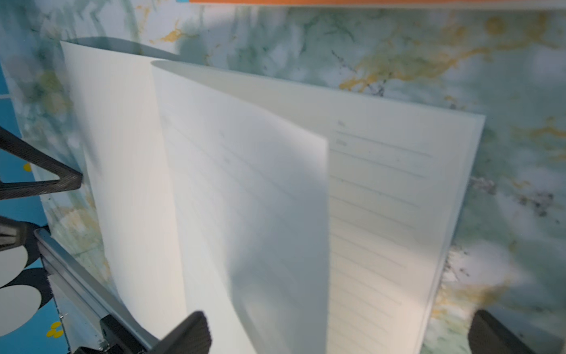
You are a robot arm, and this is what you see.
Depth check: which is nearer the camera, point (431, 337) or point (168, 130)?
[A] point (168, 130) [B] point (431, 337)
[B] point (431, 337)
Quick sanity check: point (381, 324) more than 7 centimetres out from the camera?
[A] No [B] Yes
[B] Yes
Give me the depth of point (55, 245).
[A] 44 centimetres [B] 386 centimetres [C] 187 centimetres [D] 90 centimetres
[A] 44 centimetres
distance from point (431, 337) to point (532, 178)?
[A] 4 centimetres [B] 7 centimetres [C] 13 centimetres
[B] 7 centimetres
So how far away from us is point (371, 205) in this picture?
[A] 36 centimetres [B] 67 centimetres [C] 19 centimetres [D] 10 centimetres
[D] 10 centimetres
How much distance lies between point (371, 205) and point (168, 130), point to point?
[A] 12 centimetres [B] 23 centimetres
[A] 12 centimetres
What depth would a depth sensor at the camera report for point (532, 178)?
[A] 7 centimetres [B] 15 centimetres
[A] 7 centimetres
